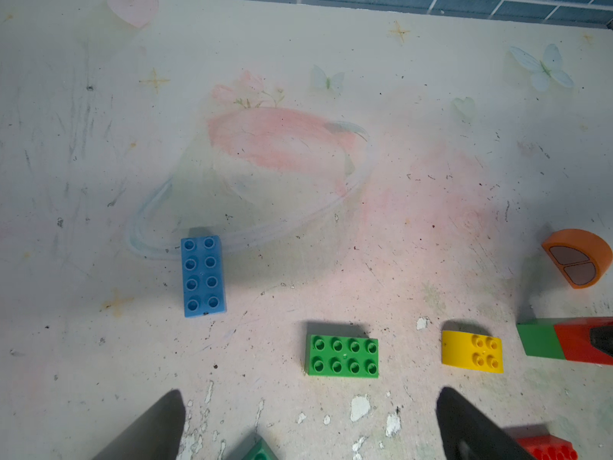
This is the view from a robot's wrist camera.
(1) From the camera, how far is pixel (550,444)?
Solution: Roughly 0.235 m
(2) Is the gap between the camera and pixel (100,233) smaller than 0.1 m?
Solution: No
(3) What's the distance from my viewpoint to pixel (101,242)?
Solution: Roughly 0.231 m
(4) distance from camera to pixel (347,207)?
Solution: Roughly 0.285 m
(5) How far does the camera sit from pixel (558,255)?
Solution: Roughly 0.304 m
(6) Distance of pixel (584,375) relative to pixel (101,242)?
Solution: Roughly 0.520 m
